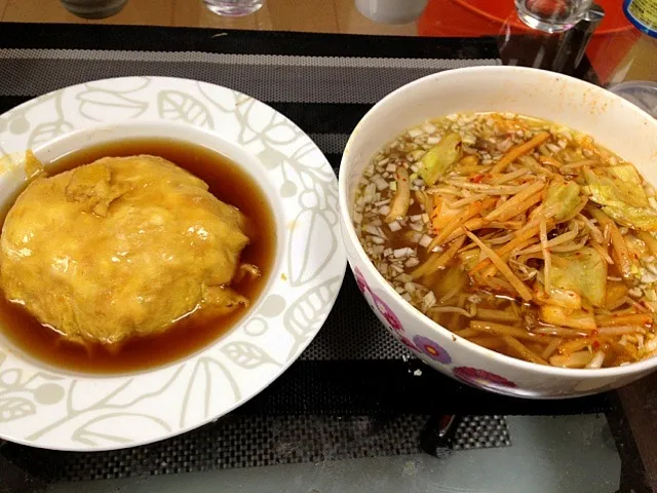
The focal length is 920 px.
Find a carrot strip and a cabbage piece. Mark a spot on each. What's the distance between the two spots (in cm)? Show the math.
Carrot strip: at (506, 331), depth ~ 52.9 cm
Cabbage piece: at (616, 186), depth ~ 58.7 cm
Difference across the image ~ 11.9 cm
Depth difference = 58.7 - 52.9 = 5.8 cm
Distance = sqrt(difference across the image**2 + depth difference**2) = sqrt(11.9**2 + 5.8**2) = 13.2 cm
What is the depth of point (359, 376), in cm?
57.3
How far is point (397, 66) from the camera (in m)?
0.76
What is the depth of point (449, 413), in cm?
56.4
